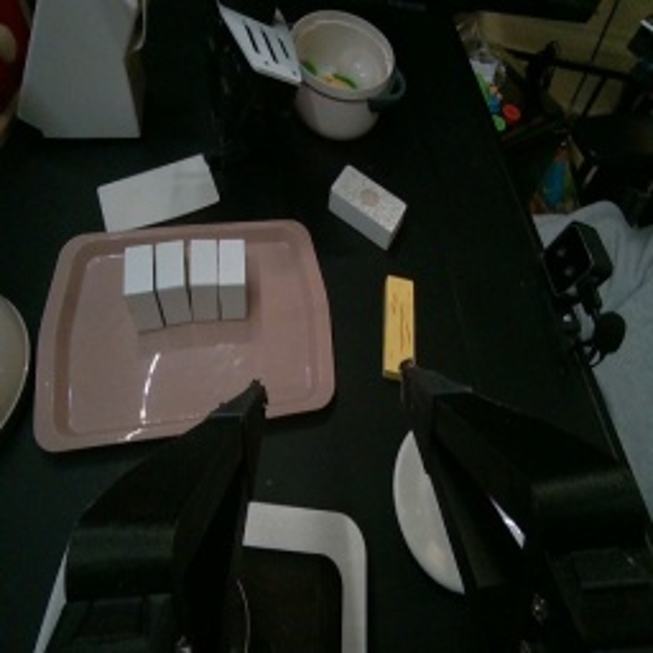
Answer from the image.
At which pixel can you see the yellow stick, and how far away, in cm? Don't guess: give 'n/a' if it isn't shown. (x=399, y=330), 35.9 centimetres
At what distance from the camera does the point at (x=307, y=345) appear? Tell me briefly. It's 34.7 centimetres away.
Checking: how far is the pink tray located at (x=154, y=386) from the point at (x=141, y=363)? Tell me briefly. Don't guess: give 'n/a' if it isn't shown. Close to 2.0 centimetres.
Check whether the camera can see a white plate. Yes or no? Yes.
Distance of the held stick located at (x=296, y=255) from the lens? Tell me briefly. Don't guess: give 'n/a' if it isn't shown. n/a
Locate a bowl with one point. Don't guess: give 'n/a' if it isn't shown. (x=340, y=59)
